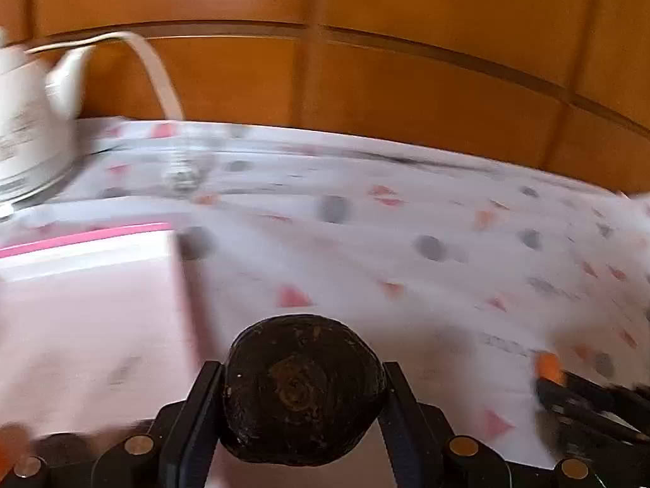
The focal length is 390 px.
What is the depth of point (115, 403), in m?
0.191
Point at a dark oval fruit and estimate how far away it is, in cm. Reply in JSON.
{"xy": [304, 390], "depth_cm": 9.9}
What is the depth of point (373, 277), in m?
0.308
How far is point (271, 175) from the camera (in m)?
0.410
